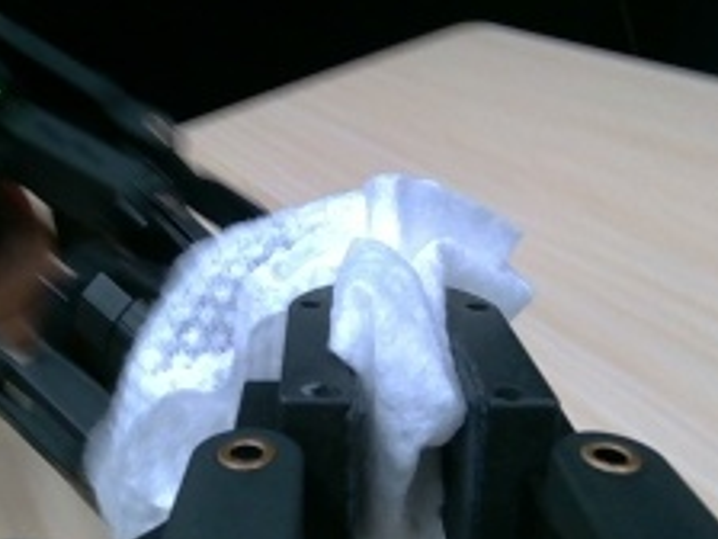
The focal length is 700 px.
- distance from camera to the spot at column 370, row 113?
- about 50.7 cm
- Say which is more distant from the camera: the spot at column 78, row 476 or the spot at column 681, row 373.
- the spot at column 681, row 373
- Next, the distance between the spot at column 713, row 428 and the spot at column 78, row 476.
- about 22.0 cm
